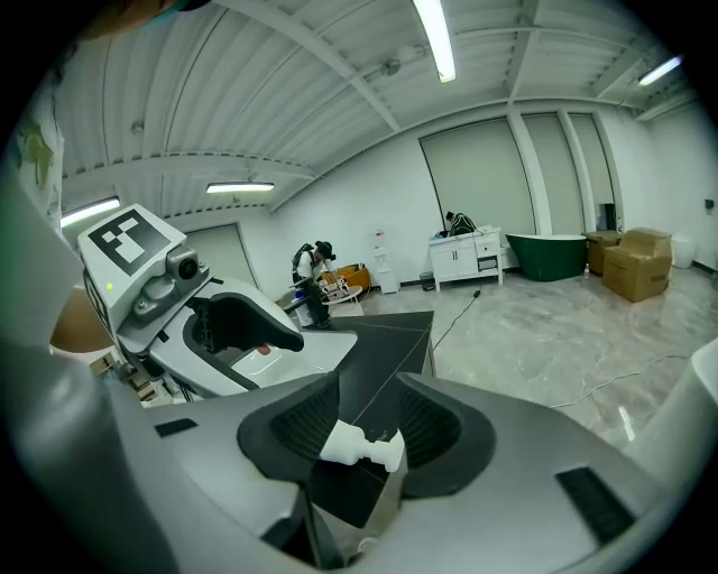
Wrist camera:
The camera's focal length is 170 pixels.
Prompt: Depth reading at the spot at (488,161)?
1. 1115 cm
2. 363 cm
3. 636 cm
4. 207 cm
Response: 4.

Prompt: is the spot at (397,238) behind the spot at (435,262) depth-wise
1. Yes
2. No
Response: 1.

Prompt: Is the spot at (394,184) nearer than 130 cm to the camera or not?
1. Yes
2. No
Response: 2.

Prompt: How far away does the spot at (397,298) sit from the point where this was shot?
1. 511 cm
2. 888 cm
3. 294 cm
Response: 3.

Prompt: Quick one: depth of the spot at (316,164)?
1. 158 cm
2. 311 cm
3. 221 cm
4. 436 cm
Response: 2.

